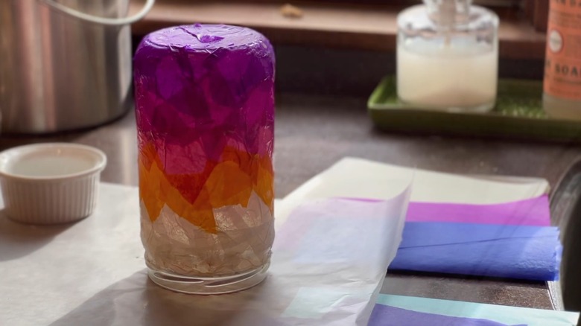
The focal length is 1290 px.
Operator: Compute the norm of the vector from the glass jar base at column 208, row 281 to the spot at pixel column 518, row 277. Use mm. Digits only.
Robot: 199
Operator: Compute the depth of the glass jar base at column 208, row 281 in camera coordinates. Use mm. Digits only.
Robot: 793
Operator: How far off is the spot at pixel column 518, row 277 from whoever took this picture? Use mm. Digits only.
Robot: 828
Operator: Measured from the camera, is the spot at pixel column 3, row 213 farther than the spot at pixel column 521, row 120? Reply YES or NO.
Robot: NO.
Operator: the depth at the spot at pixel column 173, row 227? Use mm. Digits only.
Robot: 786
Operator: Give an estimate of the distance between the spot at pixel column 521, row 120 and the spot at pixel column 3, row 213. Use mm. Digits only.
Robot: 439
